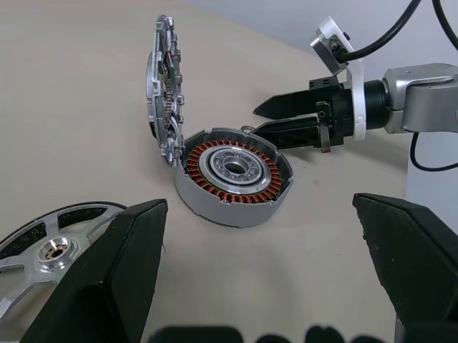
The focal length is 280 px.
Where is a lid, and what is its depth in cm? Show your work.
Pixel: (162, 121)
Opposite edges: (164, 16), (164, 161)
Size in the image = 161 - 16 = 145 px
True size ≈ 7.8 cm
Distance from the camera = focal length · true size / size in the image = 280 · 7.8 / 145 = 15.1 cm
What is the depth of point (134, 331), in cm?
6.8
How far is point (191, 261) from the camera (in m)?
0.163
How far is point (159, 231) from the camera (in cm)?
9.6
